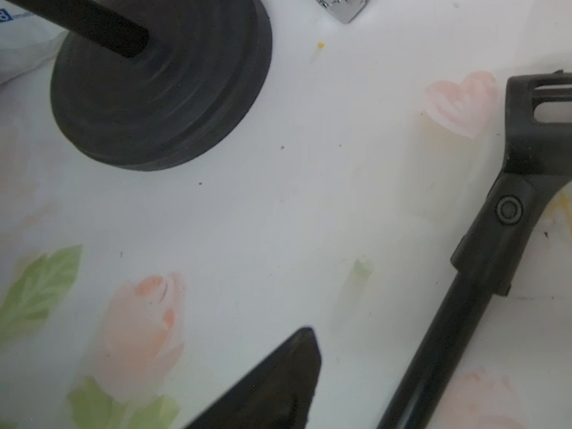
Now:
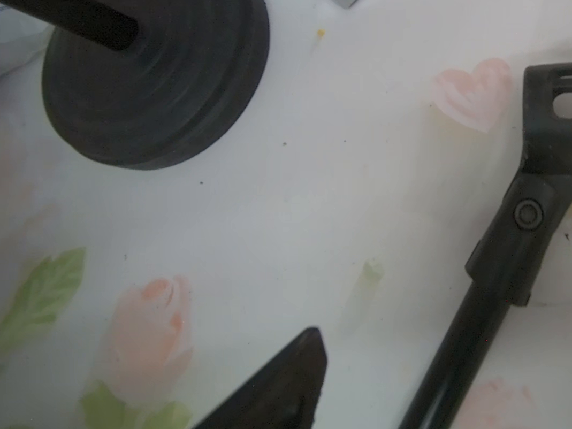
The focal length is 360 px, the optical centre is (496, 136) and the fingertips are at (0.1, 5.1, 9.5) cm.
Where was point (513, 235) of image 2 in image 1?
[495, 230]
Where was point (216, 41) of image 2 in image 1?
[222, 51]
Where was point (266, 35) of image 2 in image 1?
[269, 46]
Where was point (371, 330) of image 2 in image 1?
[360, 325]
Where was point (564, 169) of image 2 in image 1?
[543, 170]
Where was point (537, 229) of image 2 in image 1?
[517, 224]
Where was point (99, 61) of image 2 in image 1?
[109, 66]
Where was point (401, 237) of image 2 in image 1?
[391, 236]
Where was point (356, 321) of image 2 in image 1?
[345, 316]
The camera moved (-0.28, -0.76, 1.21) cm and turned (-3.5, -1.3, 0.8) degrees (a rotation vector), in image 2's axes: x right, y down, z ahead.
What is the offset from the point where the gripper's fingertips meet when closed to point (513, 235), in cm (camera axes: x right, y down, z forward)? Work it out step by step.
Same point in image 1: (495, 230)
Lens distortion: small
Corrected for the turn = (495, 230) rotated by (3.5, 1.3, -0.8) degrees = (504, 207)
Disparity in y = 207 - 235 = -28 px
Pixels from centre = 207 - 136 = 71 px
Depth = (focal length * move down - pixels from centre * move ahead) / disparity = (360 * (-0.76) - 71 * 1.21) / (-28) = (-273.6 - 85.91) / (-28) = -359.51 / (-28) = 12.8 cm
Right of the camera: about 0.6 cm
Down from the camera: about 3.3 cm
Offset = (right, down, depth) - fingertips = (0.6, 3.3, 12.8) - (0.1, 5.1, 9.5) = (0.5, -1.8, 3.3) cm
Between the fingers? no
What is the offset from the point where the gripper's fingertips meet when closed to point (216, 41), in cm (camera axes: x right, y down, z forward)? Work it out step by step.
Same point in image 1: (222, 51)
Lens distortion: small
Corrected for the turn = (222, 51) rotated by (3.5, 1.3, -0.8) degrees = (229, 33)
Disparity in x = 229 - 216 = 13 px
Pixels from centre = 229 - 496 = -267 px
Depth = (focal length * move right - pixels from centre * move ahead) / disparity = (360 * (-0.28) - (-267) * 1.21) / 13 = (-100.8 - (-323.07)) / 13 = 222.27 / 13 = 17.1 cm
Right of the camera: about -13.3 cm
Down from the camera: about -4.2 cm
Offset = (right, down, depth) - fingertips = (-13.3, -4.2, 17.1) - (0.1, 5.1, 9.5) = (-13.4, -9.3, 7.6) cm
Between the fingers? no
